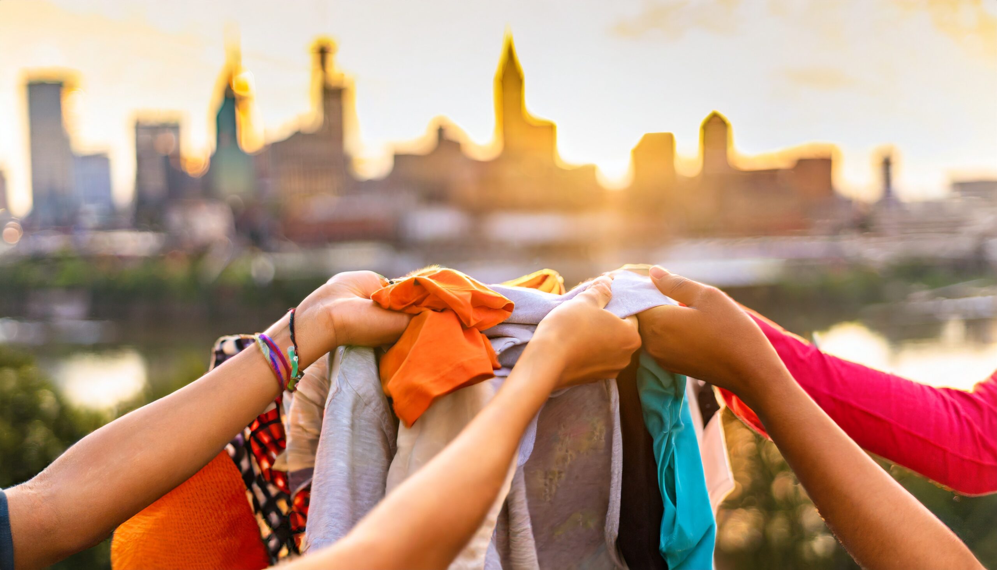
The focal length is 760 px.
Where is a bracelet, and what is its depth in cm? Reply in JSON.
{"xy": [293, 357], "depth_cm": 55.2}
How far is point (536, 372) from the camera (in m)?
0.47
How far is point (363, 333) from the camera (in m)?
0.56
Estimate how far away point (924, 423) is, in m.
0.63
